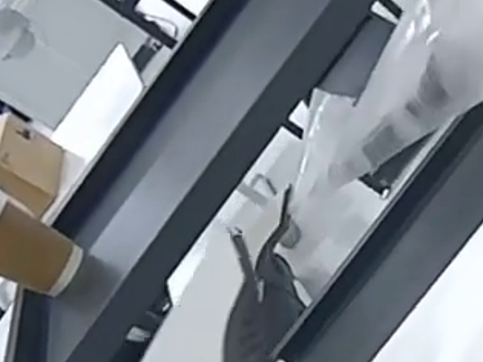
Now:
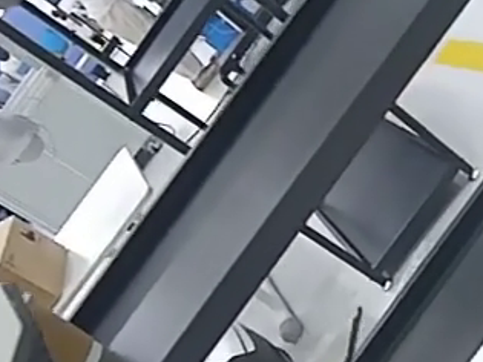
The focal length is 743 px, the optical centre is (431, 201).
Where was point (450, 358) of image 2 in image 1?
[437, 262]
